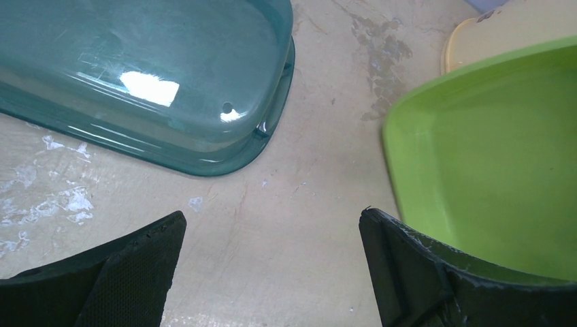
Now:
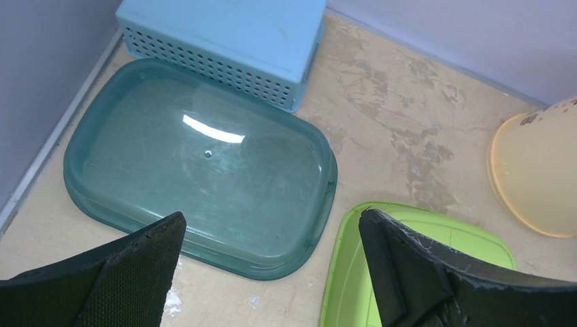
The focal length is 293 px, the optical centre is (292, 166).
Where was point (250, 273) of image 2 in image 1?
[190, 168]
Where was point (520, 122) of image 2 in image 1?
[477, 20]
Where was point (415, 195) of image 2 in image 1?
[375, 90]
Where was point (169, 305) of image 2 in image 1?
[74, 210]
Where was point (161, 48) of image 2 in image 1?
out of view
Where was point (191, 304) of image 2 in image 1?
[108, 208]
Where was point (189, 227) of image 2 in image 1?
[96, 91]
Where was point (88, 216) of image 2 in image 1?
out of view
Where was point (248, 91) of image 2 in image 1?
out of view
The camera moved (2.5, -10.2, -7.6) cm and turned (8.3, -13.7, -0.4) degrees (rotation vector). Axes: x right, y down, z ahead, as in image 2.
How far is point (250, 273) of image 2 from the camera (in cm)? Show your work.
In image 1: (190, 168)
Lens distortion: small
With the camera's turn undone = (190, 168) rotated by (-8.3, 13.7, 0.4) degrees = (263, 209)
Shift in y = 209 − 273 = -64 px
Pixels from centre = 209 − 166 = 43 px
Depth = (focal length × move down − pixels from centre × move ahead) ÷ shift = (293 × (-10.2) − 43 × (-7.6)) ÷ (-64) = (-2988.6 − (-326.8)) ÷ (-64) = -2661.8 ÷ (-64) = 41.6 cm
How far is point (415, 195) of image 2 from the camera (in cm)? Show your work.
In image 1: (375, 90)
Lens distortion: small
With the camera's turn undone = (375, 90) rotated by (-8.3, 13.7, 0.4) degrees = (455, 130)
Shift in y = 130 − 195 = -65 px
Pixels from centre = 130 − 166 = -36 px
Depth = (focal length × move down − pixels from centre × move ahead) ÷ shift = (293 × (-10.2) − (-36) × (-7.6)) ÷ (-65) = (-2988.6 − 273.6) ÷ (-65) = -3262.2 ÷ (-65) = 50.2 cm
